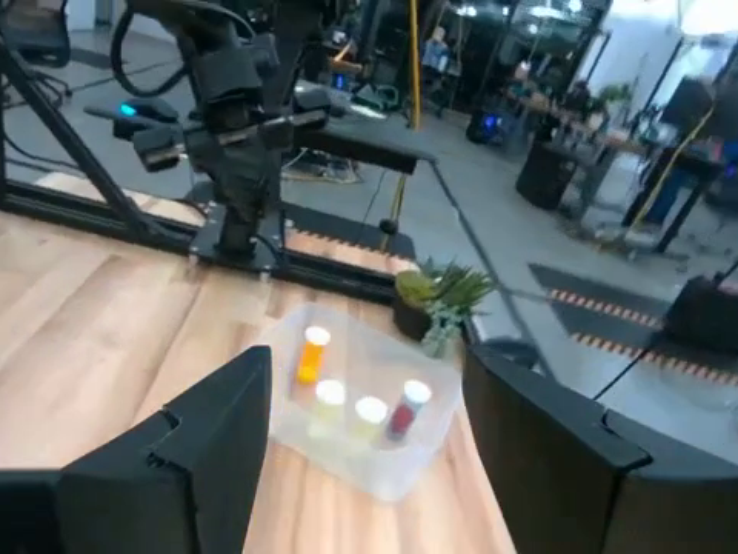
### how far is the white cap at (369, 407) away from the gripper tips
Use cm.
37.7

